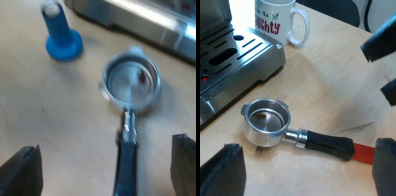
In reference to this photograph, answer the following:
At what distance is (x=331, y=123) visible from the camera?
40.7 centimetres

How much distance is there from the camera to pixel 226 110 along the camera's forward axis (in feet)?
1.30

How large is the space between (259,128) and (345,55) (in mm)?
311

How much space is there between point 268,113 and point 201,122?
0.298ft

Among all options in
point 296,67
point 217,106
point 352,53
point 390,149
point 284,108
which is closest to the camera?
point 390,149

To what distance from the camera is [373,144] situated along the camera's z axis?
0.39 meters

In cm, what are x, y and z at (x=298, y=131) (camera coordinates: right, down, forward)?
(0.0, 4.7, 34.5)

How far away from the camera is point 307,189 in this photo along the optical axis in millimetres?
321

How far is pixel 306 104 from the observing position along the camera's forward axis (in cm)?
43.0

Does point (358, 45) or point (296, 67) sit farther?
point (358, 45)

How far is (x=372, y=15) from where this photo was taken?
1.38 metres

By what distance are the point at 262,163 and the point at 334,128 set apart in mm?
131

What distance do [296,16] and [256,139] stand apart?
433 millimetres

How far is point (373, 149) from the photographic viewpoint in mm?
369

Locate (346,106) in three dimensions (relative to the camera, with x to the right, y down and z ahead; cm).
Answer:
(8.6, 1.5, 43.9)

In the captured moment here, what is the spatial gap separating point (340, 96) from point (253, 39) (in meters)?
0.19

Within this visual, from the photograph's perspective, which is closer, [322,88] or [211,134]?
[211,134]

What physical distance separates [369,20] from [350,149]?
122.1 cm

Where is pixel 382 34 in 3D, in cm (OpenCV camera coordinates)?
(8.4, -6.3, 24.9)

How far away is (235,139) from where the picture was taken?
36.1 centimetres

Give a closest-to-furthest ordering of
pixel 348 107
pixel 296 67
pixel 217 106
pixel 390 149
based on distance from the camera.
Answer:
1. pixel 390 149
2. pixel 217 106
3. pixel 348 107
4. pixel 296 67

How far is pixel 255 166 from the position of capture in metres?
0.34

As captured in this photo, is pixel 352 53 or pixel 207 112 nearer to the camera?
pixel 207 112
